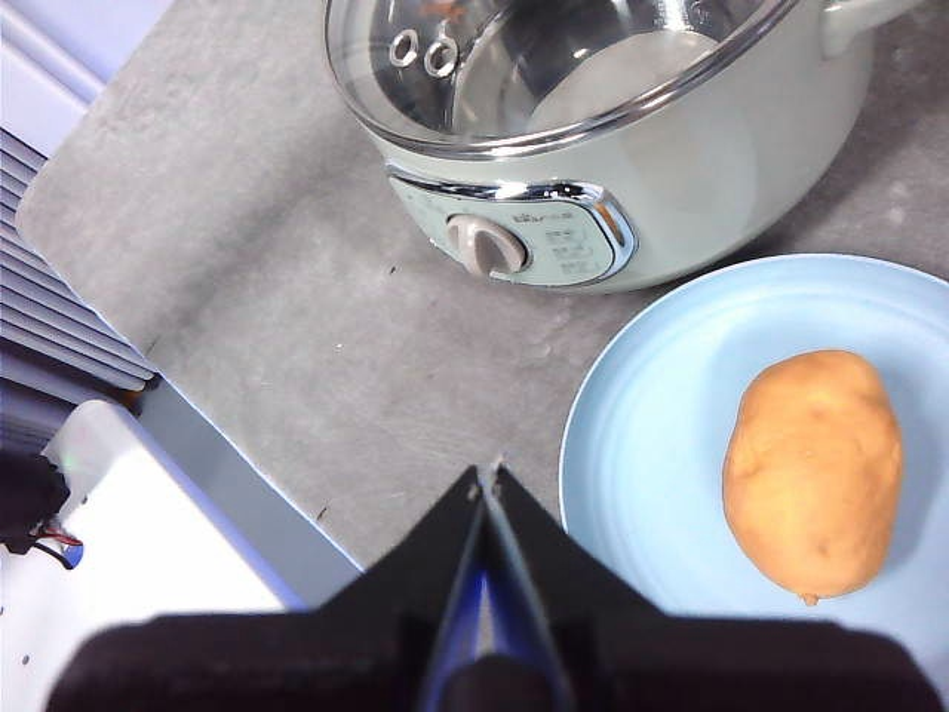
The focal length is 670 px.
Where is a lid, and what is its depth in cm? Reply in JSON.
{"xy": [463, 77], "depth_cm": 39.0}
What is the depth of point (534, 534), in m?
0.100
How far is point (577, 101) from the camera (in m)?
0.407
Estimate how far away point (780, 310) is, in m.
0.317
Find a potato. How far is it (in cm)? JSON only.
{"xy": [816, 451], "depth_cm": 24.1}
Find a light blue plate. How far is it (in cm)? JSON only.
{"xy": [654, 411], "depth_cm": 32.7}
